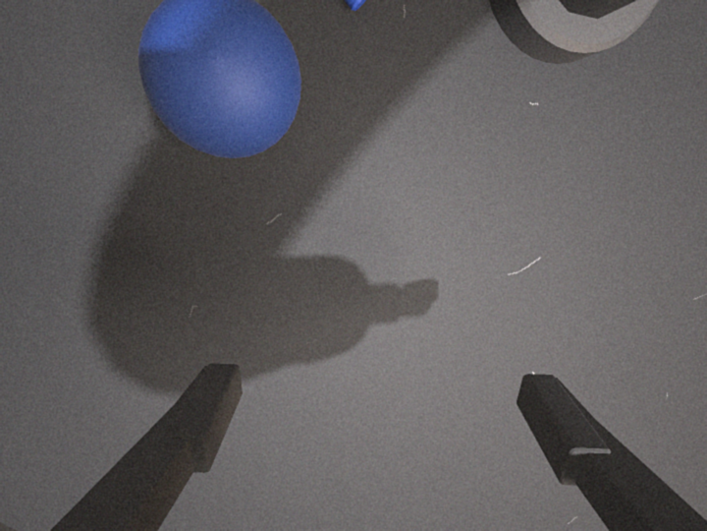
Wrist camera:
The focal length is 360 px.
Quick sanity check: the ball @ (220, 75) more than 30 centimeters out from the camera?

no

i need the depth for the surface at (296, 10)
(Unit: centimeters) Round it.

about 16 centimeters

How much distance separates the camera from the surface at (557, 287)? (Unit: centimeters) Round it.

about 22 centimeters

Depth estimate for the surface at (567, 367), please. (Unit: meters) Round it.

about 0.24 meters

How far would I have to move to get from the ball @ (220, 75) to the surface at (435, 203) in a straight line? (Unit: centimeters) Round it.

about 12 centimeters

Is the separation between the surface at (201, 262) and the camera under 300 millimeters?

yes

